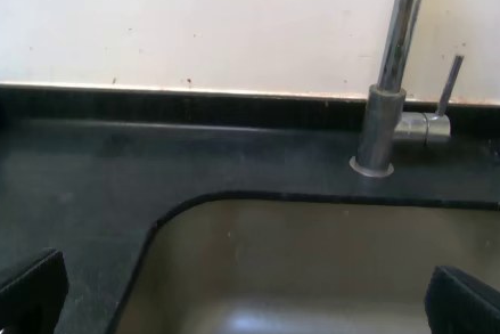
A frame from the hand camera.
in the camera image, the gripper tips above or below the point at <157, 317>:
above
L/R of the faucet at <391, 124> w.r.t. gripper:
right
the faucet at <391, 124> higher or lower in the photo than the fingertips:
higher
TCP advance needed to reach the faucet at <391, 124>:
28 centimetres
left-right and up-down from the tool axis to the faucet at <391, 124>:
right: 14 centimetres, then down: 8 centimetres
